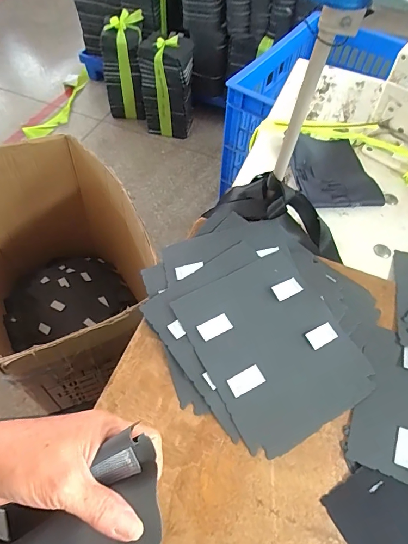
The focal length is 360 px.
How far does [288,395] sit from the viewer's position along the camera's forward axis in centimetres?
38.6

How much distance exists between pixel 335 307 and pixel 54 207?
95.3cm

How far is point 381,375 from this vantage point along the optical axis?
0.408 metres

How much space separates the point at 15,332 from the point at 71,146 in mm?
571

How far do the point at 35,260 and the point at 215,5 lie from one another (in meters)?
1.227

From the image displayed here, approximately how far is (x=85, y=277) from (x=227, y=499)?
89.1 centimetres

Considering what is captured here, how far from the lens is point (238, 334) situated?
408mm

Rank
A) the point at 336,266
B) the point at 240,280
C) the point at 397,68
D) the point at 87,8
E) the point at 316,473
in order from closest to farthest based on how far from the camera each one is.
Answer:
the point at 316,473 → the point at 240,280 → the point at 336,266 → the point at 397,68 → the point at 87,8

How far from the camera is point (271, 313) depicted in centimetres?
42.3

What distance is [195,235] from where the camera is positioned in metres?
0.495

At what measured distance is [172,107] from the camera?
182.7 cm

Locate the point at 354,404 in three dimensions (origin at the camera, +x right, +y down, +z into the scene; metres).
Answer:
(0.163, 0.143, 0.389)

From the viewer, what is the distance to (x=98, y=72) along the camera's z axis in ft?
7.093

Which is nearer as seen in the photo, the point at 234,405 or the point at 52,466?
the point at 52,466

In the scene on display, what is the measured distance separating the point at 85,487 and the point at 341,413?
0.913 feet

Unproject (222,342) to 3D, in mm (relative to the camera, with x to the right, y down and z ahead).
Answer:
(21, 79, 403)

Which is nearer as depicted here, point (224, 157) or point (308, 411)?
point (308, 411)

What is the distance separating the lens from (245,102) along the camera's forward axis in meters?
1.013

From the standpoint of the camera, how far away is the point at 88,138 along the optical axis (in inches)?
78.34

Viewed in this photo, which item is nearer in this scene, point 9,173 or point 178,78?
point 9,173

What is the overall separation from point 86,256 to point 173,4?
48.70 inches

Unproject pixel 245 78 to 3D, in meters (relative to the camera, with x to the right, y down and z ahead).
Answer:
(0.119, -0.554, 1.035)

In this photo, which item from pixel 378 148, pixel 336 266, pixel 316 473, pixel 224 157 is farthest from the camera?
pixel 224 157
